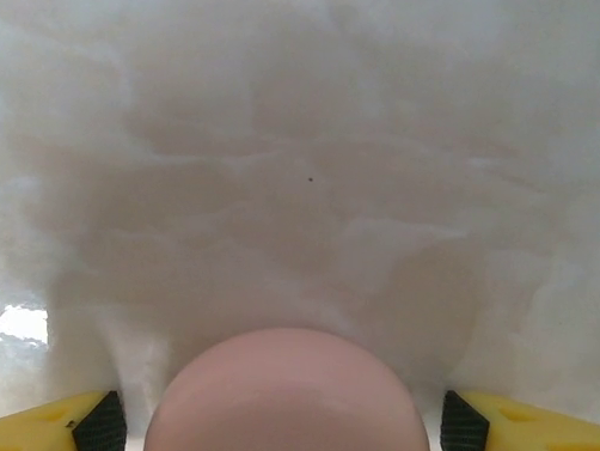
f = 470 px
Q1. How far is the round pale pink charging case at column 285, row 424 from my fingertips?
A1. About 0.8in

